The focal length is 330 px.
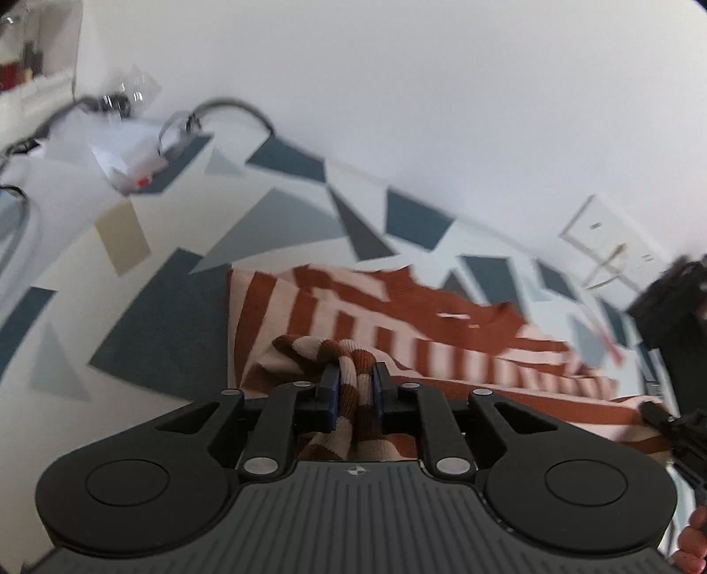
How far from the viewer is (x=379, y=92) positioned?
36.4 centimetres

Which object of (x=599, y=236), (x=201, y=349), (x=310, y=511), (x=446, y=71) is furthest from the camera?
(x=599, y=236)

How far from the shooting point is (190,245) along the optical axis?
26.7 cm

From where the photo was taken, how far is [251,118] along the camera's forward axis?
39.7cm

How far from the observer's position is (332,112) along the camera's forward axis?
0.390 metres

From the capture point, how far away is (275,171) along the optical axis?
37.9 centimetres

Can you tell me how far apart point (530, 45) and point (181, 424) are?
1.572 ft

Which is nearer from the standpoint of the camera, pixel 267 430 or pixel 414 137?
pixel 267 430

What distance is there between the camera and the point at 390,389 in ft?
0.362

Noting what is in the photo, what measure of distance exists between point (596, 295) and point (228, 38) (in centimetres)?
75.9

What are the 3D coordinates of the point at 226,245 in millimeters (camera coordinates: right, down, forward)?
(-118, -43, 280)

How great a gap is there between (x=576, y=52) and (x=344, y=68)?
31.2 centimetres

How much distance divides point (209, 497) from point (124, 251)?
0.263 meters

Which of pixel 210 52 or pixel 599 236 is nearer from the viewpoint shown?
pixel 210 52

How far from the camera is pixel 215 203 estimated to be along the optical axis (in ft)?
1.025

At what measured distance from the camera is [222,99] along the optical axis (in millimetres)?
378

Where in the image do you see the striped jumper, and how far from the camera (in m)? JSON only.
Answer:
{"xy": [441, 340], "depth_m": 0.254}

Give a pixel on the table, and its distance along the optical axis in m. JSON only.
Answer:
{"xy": [154, 335], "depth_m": 0.203}

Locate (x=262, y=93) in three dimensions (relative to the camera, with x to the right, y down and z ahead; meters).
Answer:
(-0.128, -0.272, 0.376)
